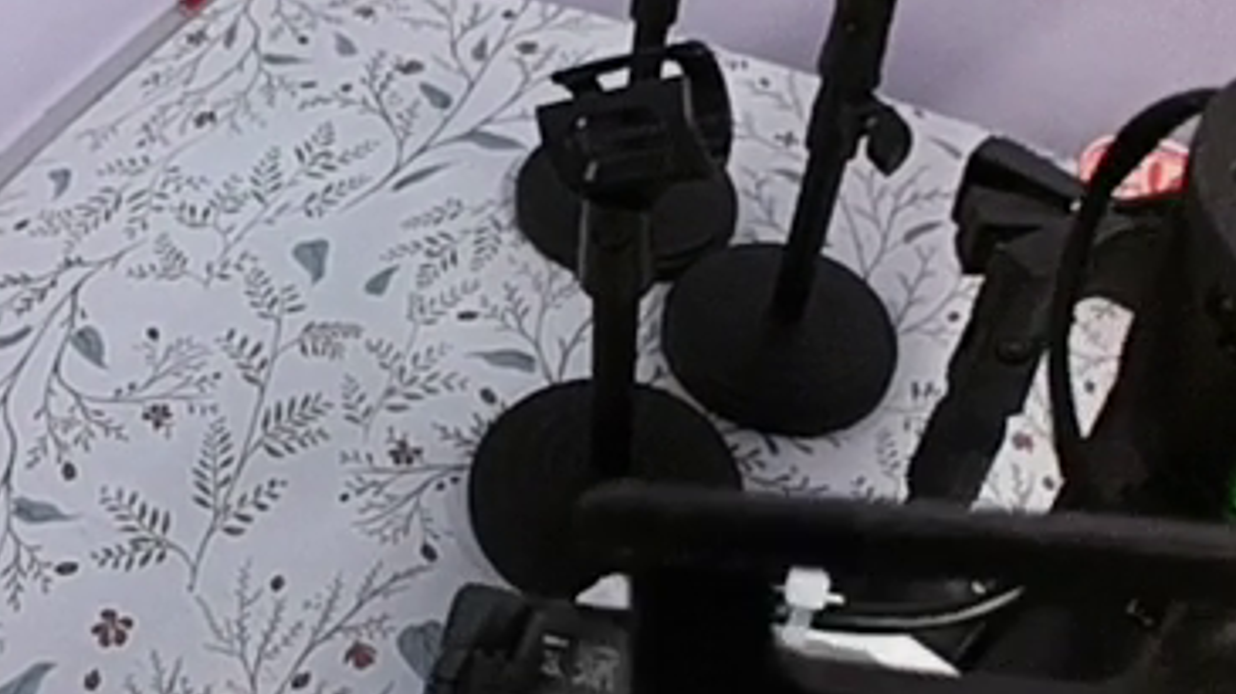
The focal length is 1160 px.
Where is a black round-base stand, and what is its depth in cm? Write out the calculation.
Position in the image: (814, 374)
Endpoints: (669, 309), (890, 373)
Apparent size = √((890 − 669)² + (373 − 309)²) = 230 px
True size ≈ 10.7 cm
Distance = focal length × true size ÷ apparent size = 1160 × 10.7 ÷ 230 = 54.0 cm
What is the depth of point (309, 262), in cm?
56.4
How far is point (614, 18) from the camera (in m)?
0.774
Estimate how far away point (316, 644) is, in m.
0.429
